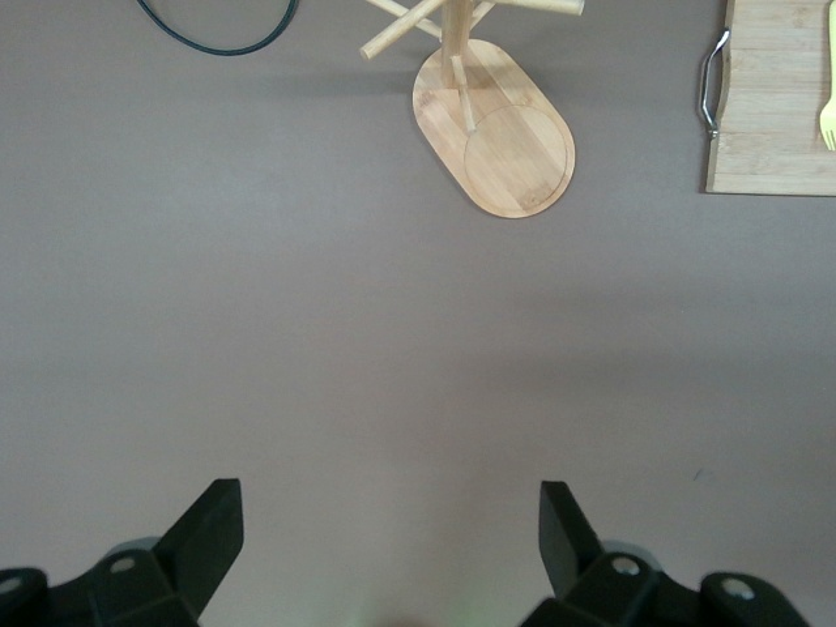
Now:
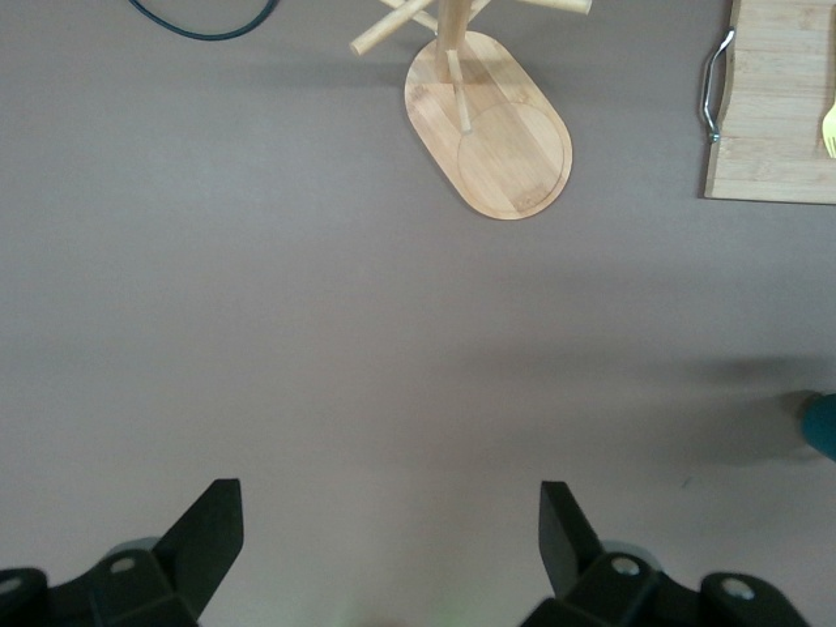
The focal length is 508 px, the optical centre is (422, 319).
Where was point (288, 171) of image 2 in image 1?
[302, 176]
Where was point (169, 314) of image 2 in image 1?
[191, 315]
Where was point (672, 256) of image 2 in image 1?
[675, 250]
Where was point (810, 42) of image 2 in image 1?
[804, 39]
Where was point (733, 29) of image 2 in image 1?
[728, 29]
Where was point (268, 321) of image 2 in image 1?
[285, 321]
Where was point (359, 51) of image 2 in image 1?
[369, 55]
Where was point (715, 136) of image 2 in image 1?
[714, 132]
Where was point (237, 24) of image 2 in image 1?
[254, 39]
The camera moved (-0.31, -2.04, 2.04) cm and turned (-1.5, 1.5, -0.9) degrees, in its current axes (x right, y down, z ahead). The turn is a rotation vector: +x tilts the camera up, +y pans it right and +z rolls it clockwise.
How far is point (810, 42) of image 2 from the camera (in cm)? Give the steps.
Same point in image 1: (804, 39)
Lens distortion: small
Without the rotation = (804, 39) rotated by (1.5, -1.5, 0.9) degrees = (793, 33)
Parallax in x = 793 − 810 = -17 px
Pixels from centre = 793 − 422 = 371 px
Depth = (focal length × move right − pixels from centre × move ahead) / parallax = (508 × (-0.31) − 371 × 2.04) / (-17) = (-157.48 − 756.84) / (-17) = -914.32 / (-17) = 53.8 cm
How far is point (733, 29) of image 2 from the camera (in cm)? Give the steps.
Same point in image 1: (728, 29)
Lens distortion: small
Without the rotation = (728, 29) rotated by (1.5, -1.5, 0.9) degrees = (719, 21)
Parallax in x = 719 − 733 = -14 px
Pixels from centre = 719 − 422 = 297 px
Depth = (focal length × move right − pixels from centre × move ahead) / parallax = (508 × (-0.31) − 297 × 2.04) / (-14) = (-157.48 − 605.88) / (-14) = -763.36 / (-14) = 54.5 cm
